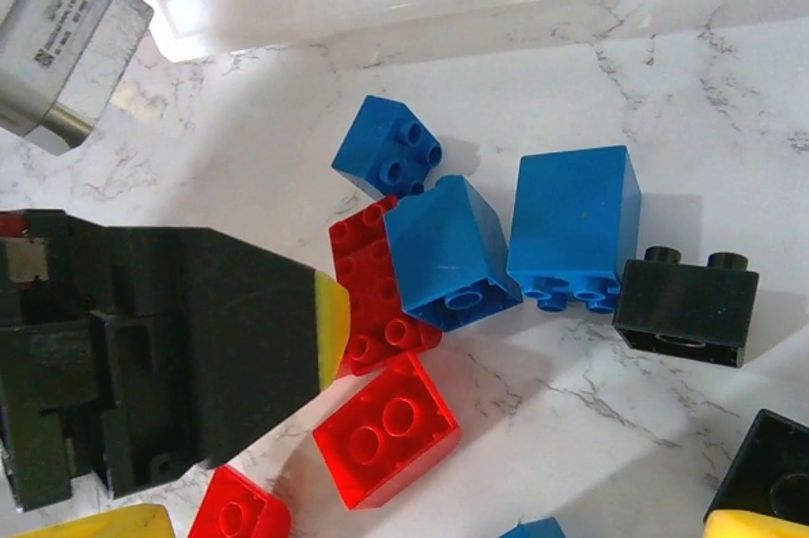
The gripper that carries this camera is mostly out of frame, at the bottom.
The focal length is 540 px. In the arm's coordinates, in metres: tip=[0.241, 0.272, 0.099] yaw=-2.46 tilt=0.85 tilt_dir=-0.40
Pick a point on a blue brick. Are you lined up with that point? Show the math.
Blue brick: at (578, 197)
Where the gripper would land if lowered vertically: (553, 521)
Gap right in the picture ~ 0.018 m
Gap up in the picture ~ 0.089 m
Picture right, in the arm's axes = (cos(yaw), sin(yaw)) = (cos(-2.46), sin(-2.46)) = (-0.777, -0.630)
Picture up, in the arm's axes = (-sin(yaw), cos(yaw)) = (0.630, -0.777)
Move = gap right * picture right + gap up * picture up = 0.018 * (-0.777, -0.630) + 0.089 * (0.630, -0.777) = (0.042, -0.080) m
New position = tip + move = (0.241, 0.272) + (0.042, -0.080) = (0.283, 0.192) m
Length of the move = sqrt(0.042**2 + (-0.080)**2) = 0.090 m
Lined up (within 0.02 m)? 0.090 >= 0.02, so no
